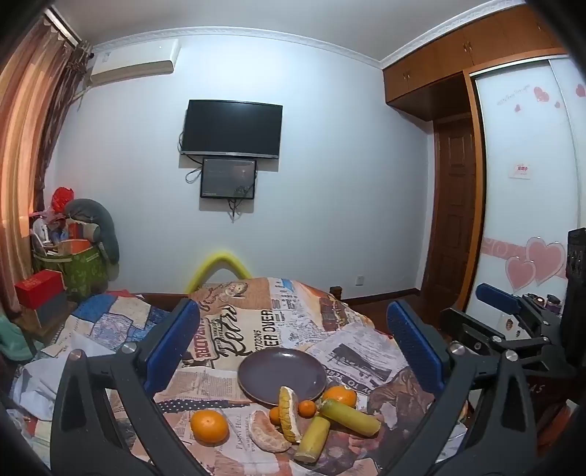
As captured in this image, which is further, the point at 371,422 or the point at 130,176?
the point at 130,176

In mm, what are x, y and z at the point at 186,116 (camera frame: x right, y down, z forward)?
(-780, -877, 1342)

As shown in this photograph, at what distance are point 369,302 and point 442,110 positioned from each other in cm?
215.1

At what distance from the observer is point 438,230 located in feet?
6.755

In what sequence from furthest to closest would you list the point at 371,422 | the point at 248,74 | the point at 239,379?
the point at 248,74
the point at 239,379
the point at 371,422

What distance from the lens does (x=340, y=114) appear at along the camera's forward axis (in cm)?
175.9

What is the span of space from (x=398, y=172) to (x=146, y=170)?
2258 millimetres

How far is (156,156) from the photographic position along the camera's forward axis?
1.392 meters

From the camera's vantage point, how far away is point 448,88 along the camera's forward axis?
1.205 metres

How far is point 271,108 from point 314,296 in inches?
54.84

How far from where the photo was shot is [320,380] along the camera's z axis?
0.420 m

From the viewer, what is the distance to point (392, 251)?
216.2cm

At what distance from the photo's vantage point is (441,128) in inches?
74.35

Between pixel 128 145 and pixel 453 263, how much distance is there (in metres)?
3.101

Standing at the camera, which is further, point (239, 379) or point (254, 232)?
point (254, 232)

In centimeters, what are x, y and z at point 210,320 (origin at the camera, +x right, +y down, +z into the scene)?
(-27.6, 28.0, 67.2)

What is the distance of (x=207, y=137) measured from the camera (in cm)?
141.9
